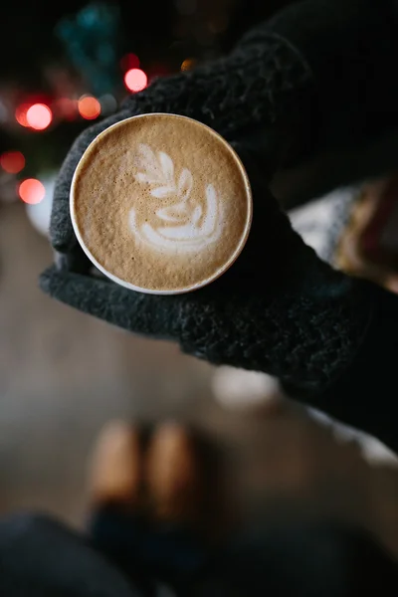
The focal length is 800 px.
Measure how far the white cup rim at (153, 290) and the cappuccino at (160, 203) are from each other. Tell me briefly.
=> Roughly 4 centimetres in a straight line.
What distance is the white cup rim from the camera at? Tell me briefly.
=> The camera is 39 centimetres from the white cup rim.
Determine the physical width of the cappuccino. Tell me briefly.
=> Best guess: 9 centimetres.
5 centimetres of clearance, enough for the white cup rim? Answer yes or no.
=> No.
